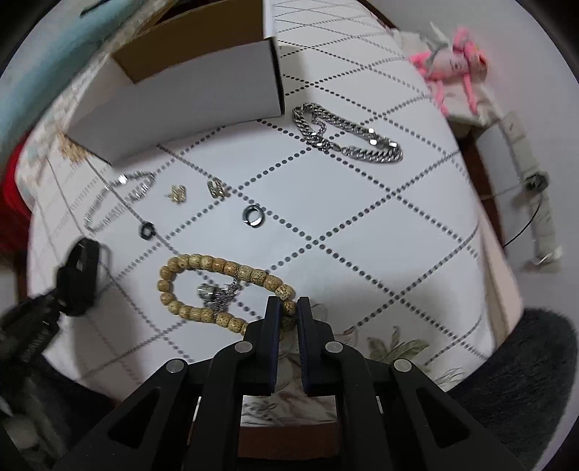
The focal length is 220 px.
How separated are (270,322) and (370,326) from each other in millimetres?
69

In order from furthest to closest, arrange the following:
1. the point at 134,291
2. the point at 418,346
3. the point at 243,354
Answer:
the point at 134,291 → the point at 418,346 → the point at 243,354

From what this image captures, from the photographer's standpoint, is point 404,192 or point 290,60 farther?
point 290,60

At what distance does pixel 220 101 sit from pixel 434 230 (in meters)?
0.171

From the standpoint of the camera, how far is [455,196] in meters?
0.129

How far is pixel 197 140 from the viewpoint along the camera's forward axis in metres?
0.153

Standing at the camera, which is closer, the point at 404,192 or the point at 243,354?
the point at 243,354

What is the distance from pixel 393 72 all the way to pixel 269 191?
17.6 cm

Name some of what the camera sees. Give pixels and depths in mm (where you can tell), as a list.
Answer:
- small silver charm [213, 291]: 136 mm
- heavy silver chain [347, 134]
- wooden bead bracelet [203, 262]
- pink toy [452, 61]

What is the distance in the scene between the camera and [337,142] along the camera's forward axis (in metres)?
0.143

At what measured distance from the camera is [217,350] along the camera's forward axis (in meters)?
0.130

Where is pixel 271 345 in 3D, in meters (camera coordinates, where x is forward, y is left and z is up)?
(0.080, 0.006, -0.038)

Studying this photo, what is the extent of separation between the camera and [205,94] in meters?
0.115

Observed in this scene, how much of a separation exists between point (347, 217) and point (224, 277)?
0.282 ft

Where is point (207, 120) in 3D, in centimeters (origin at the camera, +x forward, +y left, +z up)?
(14.3, 6.1, 9.5)

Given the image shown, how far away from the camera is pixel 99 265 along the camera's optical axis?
0.482ft

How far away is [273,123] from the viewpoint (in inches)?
5.89

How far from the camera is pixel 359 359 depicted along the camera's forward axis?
6.7cm
